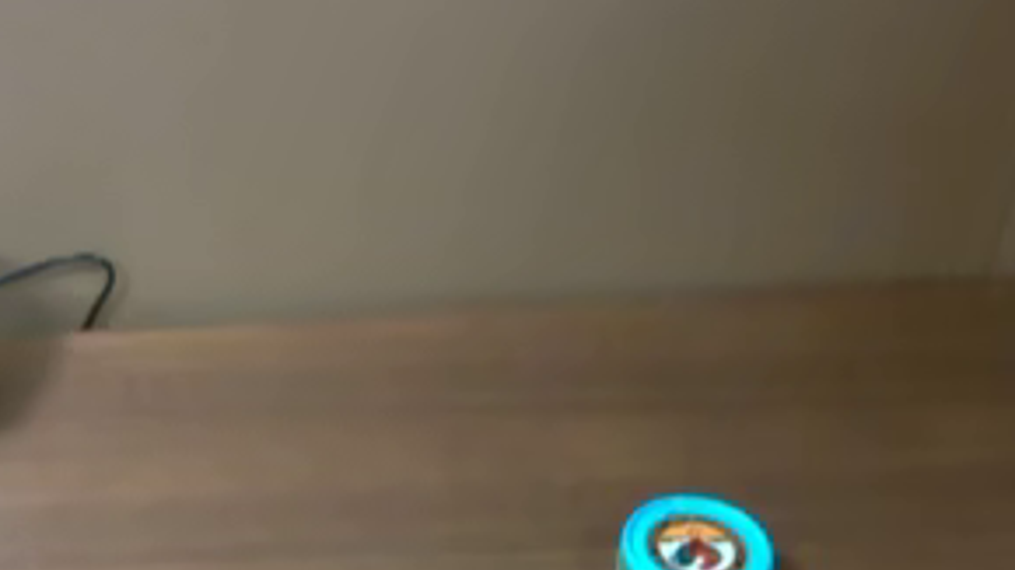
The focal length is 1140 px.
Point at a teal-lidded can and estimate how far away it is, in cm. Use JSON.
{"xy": [698, 557], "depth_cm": 54.6}
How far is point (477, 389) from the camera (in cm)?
71.5
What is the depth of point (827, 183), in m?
0.785
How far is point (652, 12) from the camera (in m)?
0.705
